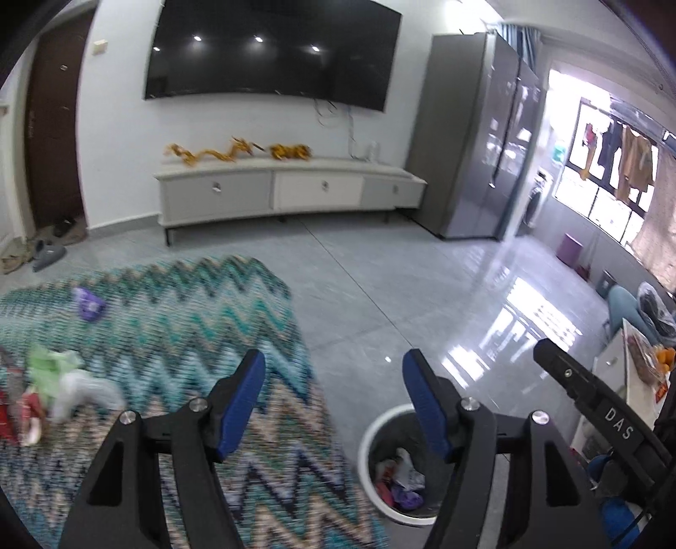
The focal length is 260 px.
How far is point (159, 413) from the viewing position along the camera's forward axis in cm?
17.5

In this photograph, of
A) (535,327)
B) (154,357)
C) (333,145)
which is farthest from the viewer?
(333,145)

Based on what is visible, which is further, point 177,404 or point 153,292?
point 153,292

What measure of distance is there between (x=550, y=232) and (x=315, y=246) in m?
3.329

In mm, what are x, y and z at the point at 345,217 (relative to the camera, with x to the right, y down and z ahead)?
(80, -498, 1878)

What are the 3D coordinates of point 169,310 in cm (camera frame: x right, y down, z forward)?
(-20.5, 3.2, 27.5)

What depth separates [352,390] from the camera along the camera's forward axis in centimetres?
76.4

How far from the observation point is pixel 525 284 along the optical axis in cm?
161.4

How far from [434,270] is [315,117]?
1237mm

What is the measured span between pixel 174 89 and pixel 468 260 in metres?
2.171

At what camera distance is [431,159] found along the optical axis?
175.0cm

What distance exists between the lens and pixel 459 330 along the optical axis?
1.078 metres

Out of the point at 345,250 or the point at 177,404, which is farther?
the point at 345,250

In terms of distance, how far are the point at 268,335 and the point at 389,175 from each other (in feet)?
5.496

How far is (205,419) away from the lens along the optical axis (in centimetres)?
6.6

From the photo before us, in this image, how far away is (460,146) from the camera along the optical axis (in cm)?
149.6

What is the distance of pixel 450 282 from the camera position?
1.406 meters

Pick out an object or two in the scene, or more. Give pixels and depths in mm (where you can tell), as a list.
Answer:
- white counter (634, 380)
- grey fridge (477, 139): 1386 mm
- purple wrapper (88, 304)
- white-rimmed trash bin (372, 460)
- zigzag rug (168, 338): 244 mm
- low white TV cabinet (287, 196): 1422 mm
